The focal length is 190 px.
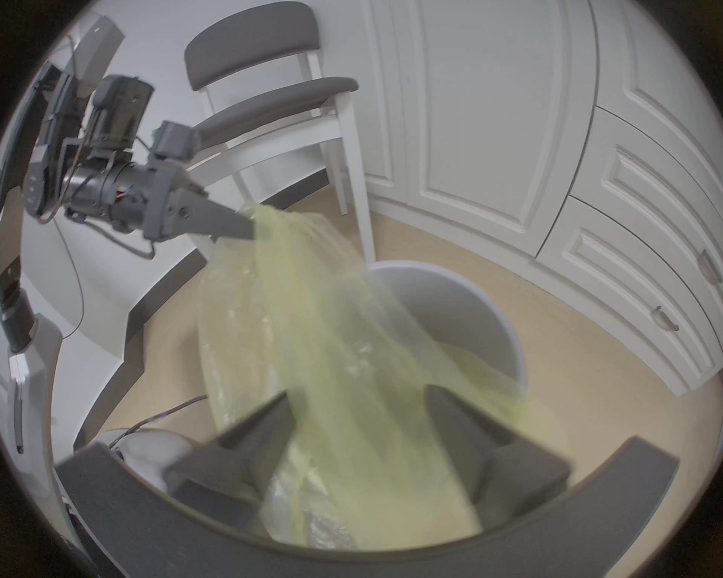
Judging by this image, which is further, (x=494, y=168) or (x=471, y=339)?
(x=494, y=168)

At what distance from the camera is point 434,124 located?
34.8cm

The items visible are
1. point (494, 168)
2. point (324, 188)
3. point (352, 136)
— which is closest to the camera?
point (352, 136)

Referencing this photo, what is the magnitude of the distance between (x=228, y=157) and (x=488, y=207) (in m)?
0.548

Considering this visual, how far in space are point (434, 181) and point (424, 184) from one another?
1.37 inches

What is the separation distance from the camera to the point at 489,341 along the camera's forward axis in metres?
0.173

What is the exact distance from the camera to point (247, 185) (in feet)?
2.343

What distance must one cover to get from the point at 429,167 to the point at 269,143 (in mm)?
392

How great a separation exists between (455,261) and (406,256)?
0.143 metres

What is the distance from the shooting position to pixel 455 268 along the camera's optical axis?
51.0 centimetres

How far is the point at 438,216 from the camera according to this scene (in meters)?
0.542

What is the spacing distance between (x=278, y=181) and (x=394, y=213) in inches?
22.51

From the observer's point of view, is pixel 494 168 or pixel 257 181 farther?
pixel 257 181

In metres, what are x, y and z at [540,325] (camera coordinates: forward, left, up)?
(0.362, -0.431, -0.085)

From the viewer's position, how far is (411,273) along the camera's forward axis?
0.221 m

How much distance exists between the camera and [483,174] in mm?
355

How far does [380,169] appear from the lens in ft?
1.822

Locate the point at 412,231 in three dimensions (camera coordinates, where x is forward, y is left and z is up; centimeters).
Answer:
(63.3, -17.6, 19.9)

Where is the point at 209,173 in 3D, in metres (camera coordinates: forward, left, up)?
(0.235, 0.244, 0.188)

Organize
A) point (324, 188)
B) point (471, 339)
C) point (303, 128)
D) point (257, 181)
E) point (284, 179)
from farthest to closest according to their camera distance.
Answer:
point (324, 188)
point (284, 179)
point (257, 181)
point (303, 128)
point (471, 339)

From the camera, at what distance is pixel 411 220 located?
627 millimetres

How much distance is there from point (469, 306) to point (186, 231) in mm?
255

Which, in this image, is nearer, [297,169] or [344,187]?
[344,187]
